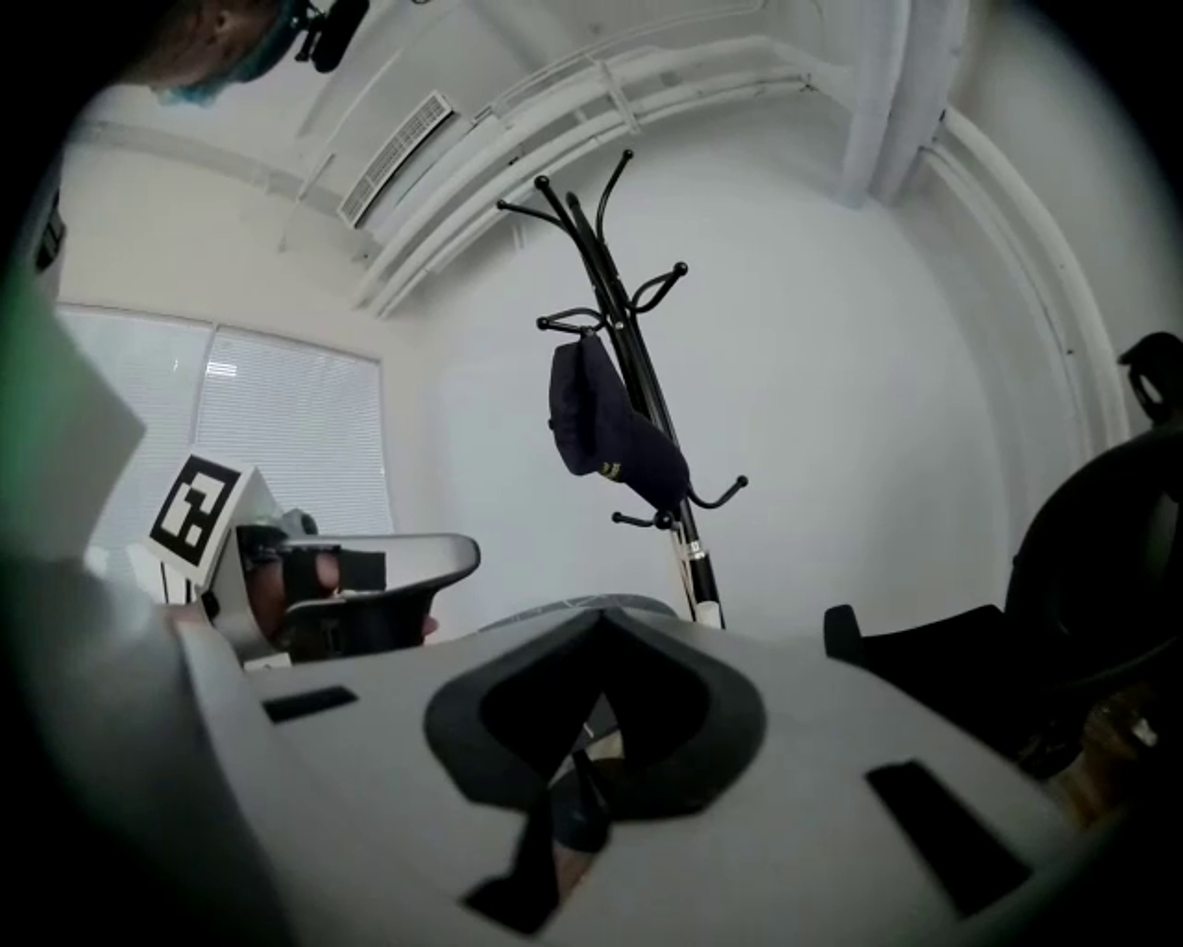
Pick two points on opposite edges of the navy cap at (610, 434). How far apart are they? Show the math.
Physical size: about 12.0 cm
Edge pixels: (566, 466), (641, 413)
Size in the image = sqrt((641 - 566)^2 + (466 - 413)^2) = 92 px
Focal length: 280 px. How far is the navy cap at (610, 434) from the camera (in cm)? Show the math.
Depth = focal length * physical size / size in the image = 280 * 12.0 / 92 = 36.5 cm
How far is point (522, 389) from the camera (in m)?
1.347
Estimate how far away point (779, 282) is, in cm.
82.9
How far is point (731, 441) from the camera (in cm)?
92.3
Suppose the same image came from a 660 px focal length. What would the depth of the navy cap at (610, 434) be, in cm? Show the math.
Depth = focal length * physical size / size in the image = 660 * 12.0 / 92 = 86.1 cm
